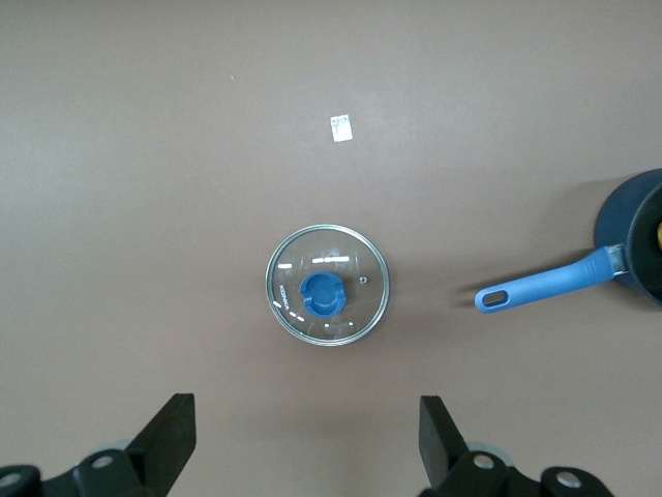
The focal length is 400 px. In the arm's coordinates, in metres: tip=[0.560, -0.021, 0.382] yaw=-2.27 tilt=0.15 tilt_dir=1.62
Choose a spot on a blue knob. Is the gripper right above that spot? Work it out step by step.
Blue knob: at (323, 290)
Spot straight below the gripper: (358, 243)
Error right in the picture ≈ -0.044 m
Error up in the picture ≈ -0.054 m
Picture right, in the arm's axes = (cos(yaw), sin(yaw)) = (cos(-2.27), sin(-2.27)) = (-0.644, -0.765)
Picture up, in the arm's axes = (-sin(yaw), cos(yaw)) = (0.765, -0.644)
Move = error right × picture right + error up × picture up = -0.044 × (-0.644, -0.765) + (-0.054) × (0.765, -0.644) = (-0.013, 0.068) m
Goal = tip + move = (0.560, -0.021) + (-0.013, 0.068) = (0.547, 0.047) m
Length of the move = √((-0.013)² + 0.068²) = 0.069 m
Lined up (within 0.02 m)? 0.069 ≥ 0.02, so no
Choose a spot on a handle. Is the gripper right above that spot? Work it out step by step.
Handle: at (594, 269)
Spot straight below the gripper: (358, 243)
Error right in the picture ≈ 0.262 m
Error up in the picture ≈ -0.013 m
Picture right, in the arm's axes = (cos(yaw), sin(yaw)) = (cos(-2.27), sin(-2.27)) = (-0.644, -0.765)
Picture up, in the arm's axes = (-sin(yaw), cos(yaw)) = (0.765, -0.644)
Move = error right × picture right + error up × picture up = 0.262 × (-0.644, -0.765) + (-0.013) × (0.765, -0.644) = (-0.179, -0.192) m
Goal = tip + move = (0.560, -0.021) + (-0.179, -0.192) = (0.381, -0.213) m
Length of the move = √((-0.179)² + (-0.192)²) = 0.262 m
Lined up (within 0.02 m)? 0.262 ≥ 0.02, so no
